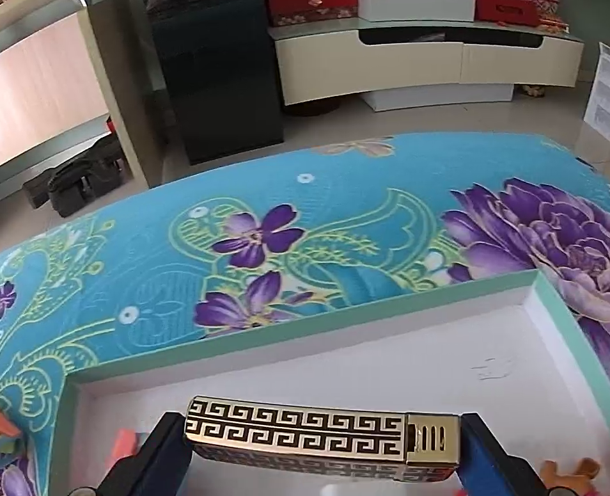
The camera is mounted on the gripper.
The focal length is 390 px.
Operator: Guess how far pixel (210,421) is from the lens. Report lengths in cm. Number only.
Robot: 10.1
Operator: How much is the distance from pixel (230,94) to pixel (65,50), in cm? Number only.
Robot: 59.6
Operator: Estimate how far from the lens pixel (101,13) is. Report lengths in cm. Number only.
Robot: 74.1
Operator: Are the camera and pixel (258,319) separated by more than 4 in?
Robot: Yes
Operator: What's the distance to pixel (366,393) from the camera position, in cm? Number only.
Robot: 19.4
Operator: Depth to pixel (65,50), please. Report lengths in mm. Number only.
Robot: 990
